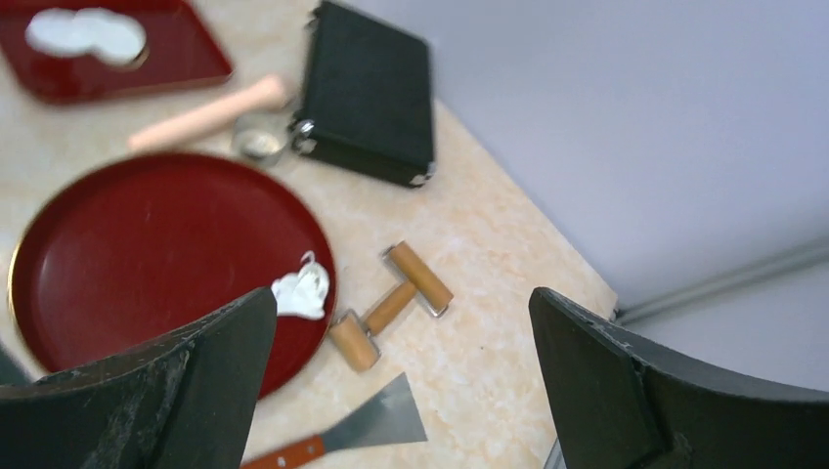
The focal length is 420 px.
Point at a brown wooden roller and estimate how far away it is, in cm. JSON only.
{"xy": [407, 261], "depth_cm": 57.5}
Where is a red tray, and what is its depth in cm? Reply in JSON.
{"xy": [185, 63], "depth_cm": 58.0}
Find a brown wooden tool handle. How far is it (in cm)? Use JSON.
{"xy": [384, 313], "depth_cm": 52.1}
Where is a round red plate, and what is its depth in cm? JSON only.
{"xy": [177, 230], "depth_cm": 47.5}
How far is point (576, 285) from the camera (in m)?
0.750
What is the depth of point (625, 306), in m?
0.816
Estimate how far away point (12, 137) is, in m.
0.444
